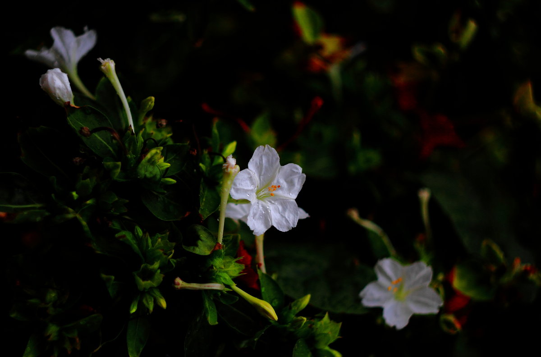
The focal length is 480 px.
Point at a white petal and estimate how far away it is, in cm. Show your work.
Pixel: (264, 165)
Edges: (264, 146), (265, 186)
Size in pixels = sqrt((265 - 264)^2 + (186 - 146)^2) = 40 px
Real size ≈ 1.4 cm
Distance from the camera = focal length * real size / size in pixels = 480 * 1.4 / 40 = 16.8 cm
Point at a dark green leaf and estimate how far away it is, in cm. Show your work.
Pixel: (92, 123)
Edges: (73, 106), (116, 155)
Size in pixels = sqrt((116 - 73)^2 + (155 - 106)^2) = 65 px
Real size ≈ 2.0 cm
Distance from the camera = focal length * real size / size in pixels = 480 * 2.0 / 65 = 14.8 cm
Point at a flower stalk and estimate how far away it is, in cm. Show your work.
Pixel: (225, 191)
Edges: (218, 242), (232, 156)
Size in pixels = sqrt((232 - 218)^2 + (242 - 156)^2) = 87 px
Real size ≈ 2.8 cm
Distance from the camera = focal length * real size / size in pixels = 480 * 2.8 / 87 = 15.4 cm
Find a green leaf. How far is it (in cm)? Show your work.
Pixel: (320, 275)
Edges: (265, 253), (360, 290)
Size in pixels = sqrt((360 - 265)^2 + (290 - 253)^2) = 102 px
Real size ≈ 4.4 cm
Distance from the camera = focal length * real size / size in pixels = 480 * 4.4 / 102 = 20.7 cm
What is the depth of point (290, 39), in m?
0.297
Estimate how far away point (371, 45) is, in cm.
31.0
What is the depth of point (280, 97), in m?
0.284
